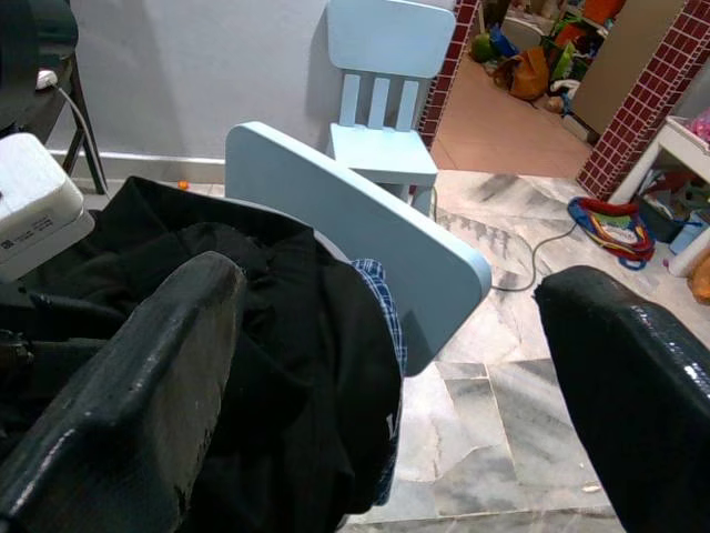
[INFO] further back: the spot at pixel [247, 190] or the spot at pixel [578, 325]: the spot at pixel [247, 190]
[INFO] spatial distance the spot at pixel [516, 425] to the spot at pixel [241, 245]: 949 mm
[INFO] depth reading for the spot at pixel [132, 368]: 61 mm
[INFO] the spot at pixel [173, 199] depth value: 455 mm
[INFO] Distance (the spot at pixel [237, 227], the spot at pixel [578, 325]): 416 mm
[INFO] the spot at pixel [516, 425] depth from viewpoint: 1092 mm
